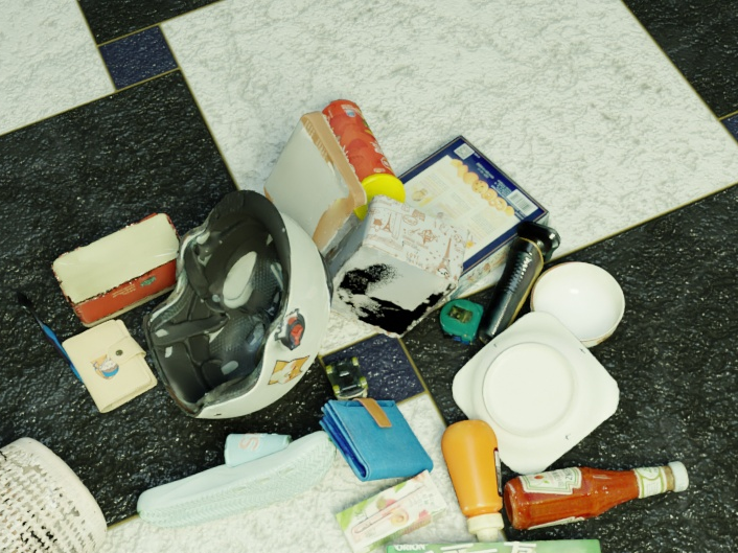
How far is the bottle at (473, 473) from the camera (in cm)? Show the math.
Edge pixels: (467, 419), (479, 541)
Real size across the line of sight: about 14.2 cm
Apparent size = sqrt((479 - 467)^2 + (541 - 419)^2) = 123 px
Focal length: about 960 px
Distance from the camera = focal length * real size / apparent size = 960 * 14.2 / 123 = 110.8 cm
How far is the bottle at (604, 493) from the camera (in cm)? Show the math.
Edge pixels: (506, 505), (688, 475)
Real size across the line of sight: about 21.3 cm
Apparent size = sqrt((688 - 506)^2 + (505 - 475)^2) = 184 px
Distance from the camera = focal length * real size / apparent size = 960 * 21.3 / 184 = 111.1 cm
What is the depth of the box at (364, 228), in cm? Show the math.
Edge pixels: (277, 161), (443, 303)
Real size across the line of sight: about 26.5 cm
Apparent size = sqrt((443 - 277)^2 + (303 - 161)^2) = 218 px
Distance from the camera = focal length * real size / apparent size = 960 * 26.5 / 218 = 116.7 cm
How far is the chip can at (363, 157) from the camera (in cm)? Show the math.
Edge pixels: (338, 99), (397, 200)
Real size across the line of sight: about 15.7 cm
Apparent size = sqrt((397 - 338)^2 + (200 - 99)^2) = 117 px
Distance from the camera = focal length * real size / apparent size = 960 * 15.7 / 117 = 128.8 cm
